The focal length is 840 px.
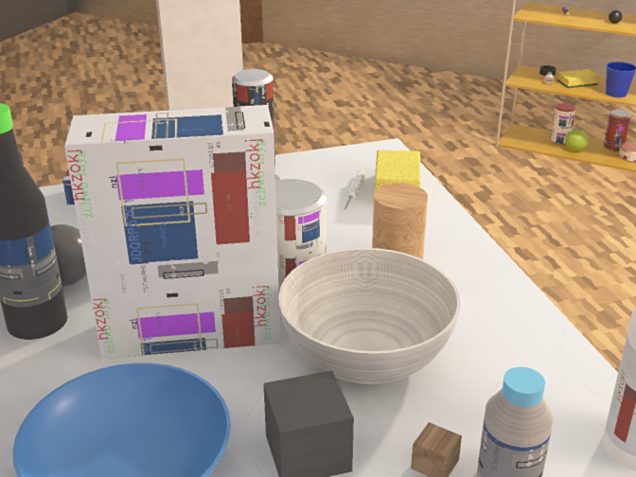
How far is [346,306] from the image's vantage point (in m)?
0.85

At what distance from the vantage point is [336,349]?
710 millimetres

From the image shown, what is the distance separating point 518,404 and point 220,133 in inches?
12.67

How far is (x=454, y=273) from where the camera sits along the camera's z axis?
3.064 feet

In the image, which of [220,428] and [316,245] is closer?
[220,428]

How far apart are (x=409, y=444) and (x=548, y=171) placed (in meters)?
2.07

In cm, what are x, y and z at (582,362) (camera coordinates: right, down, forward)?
(25.1, 11.8, 80.2)

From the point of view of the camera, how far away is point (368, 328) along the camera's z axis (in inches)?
33.06

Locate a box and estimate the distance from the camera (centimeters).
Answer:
[178, 228], 74.5 centimeters

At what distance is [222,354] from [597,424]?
1.139 ft

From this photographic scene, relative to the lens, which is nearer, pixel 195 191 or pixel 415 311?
pixel 195 191

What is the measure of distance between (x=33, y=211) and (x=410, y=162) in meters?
0.50

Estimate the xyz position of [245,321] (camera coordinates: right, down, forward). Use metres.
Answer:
(-0.069, 0.079, 0.807)

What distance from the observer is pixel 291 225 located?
0.84 meters

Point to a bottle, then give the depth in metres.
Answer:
(17,232), 0.772 metres

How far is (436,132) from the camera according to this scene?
114.09 inches

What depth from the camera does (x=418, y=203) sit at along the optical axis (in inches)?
34.94

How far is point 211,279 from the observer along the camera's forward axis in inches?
30.61

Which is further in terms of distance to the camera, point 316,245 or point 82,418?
point 316,245

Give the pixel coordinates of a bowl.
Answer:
(369, 313)
